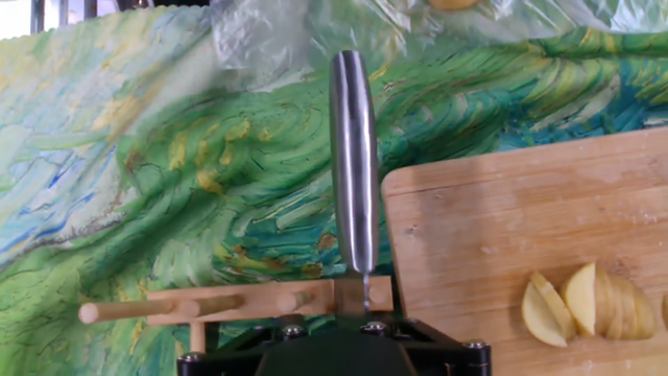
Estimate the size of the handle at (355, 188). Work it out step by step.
Physical size ≈ 12.1 cm
Edge pixels: (348, 51), (360, 273)
Size in the image = √((360 − 348)² + (273 − 51)²) = 222 px
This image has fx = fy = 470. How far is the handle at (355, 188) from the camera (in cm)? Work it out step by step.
Distance from the camera = focal length × physical size / size in the image = 470 × 12.1 / 222 = 25.6 cm
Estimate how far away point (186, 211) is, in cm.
32.6
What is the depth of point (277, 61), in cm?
34.3
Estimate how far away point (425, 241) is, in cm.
30.2
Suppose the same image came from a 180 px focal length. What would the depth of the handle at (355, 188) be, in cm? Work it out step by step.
Distance from the camera = focal length × physical size / size in the image = 180 × 12.1 / 222 = 9.8 cm
